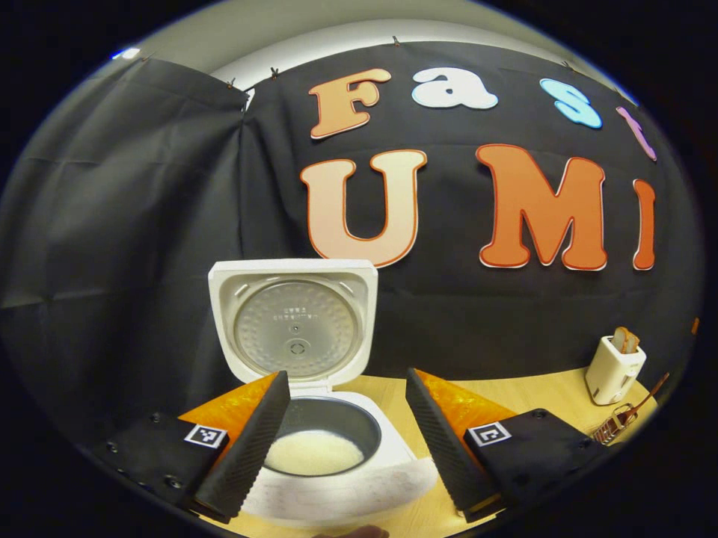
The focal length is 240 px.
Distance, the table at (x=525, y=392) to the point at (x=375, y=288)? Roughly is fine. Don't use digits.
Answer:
five hundred ninety-two millimetres
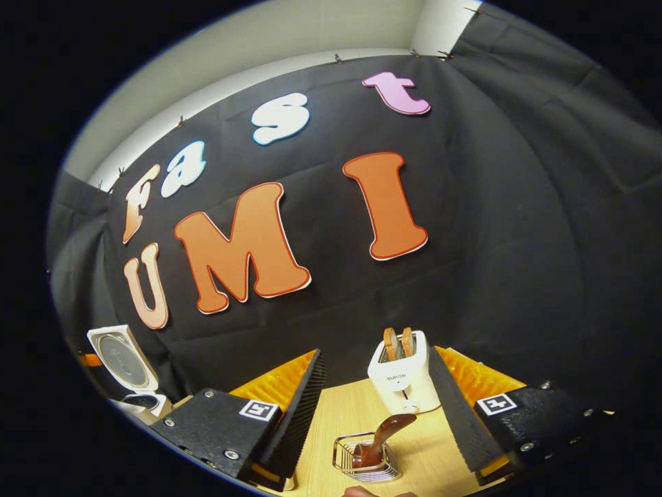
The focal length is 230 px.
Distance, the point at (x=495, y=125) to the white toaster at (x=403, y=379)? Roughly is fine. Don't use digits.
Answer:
nine hundred eleven millimetres
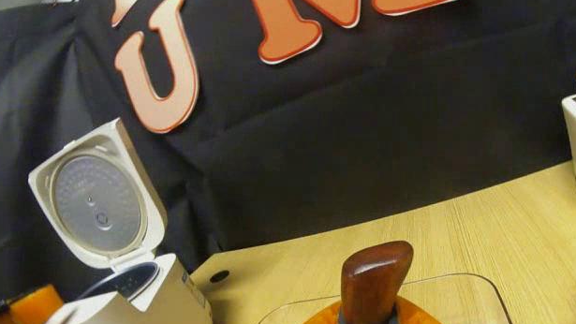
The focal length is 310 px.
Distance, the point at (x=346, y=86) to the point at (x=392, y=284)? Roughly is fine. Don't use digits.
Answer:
four hundred thirty-four millimetres
